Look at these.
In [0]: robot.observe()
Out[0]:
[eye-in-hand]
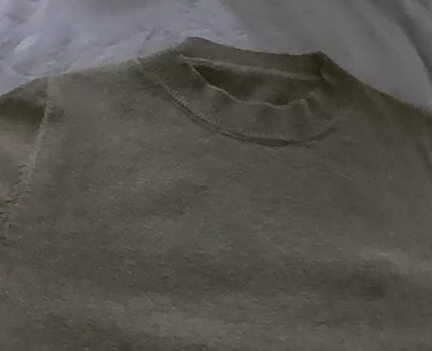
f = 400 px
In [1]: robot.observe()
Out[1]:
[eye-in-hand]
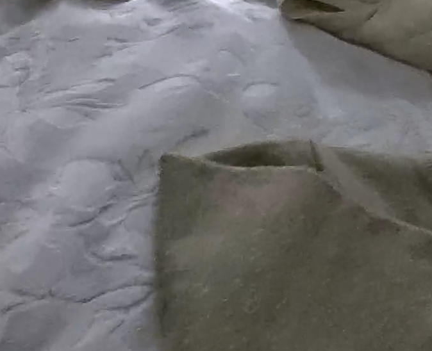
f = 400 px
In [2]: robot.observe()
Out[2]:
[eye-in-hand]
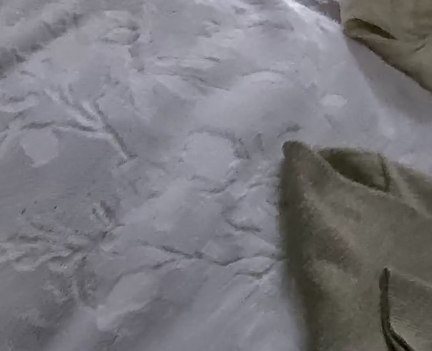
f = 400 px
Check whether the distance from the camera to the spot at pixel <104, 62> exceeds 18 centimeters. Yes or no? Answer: yes
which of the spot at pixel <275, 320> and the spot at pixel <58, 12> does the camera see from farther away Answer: spot at pixel <58, 12>
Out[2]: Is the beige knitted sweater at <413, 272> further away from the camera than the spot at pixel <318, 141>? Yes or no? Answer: no
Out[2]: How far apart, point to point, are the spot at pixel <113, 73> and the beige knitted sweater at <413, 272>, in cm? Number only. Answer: 21.9
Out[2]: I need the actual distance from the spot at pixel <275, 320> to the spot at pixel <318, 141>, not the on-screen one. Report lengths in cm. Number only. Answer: 13.9
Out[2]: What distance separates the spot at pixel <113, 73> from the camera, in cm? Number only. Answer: 23.9
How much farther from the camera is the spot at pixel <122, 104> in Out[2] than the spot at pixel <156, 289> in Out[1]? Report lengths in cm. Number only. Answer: 5.3
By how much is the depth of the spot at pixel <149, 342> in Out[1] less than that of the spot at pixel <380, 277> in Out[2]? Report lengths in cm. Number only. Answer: 4.8
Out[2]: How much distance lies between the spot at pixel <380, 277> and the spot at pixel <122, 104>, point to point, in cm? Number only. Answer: 17.5
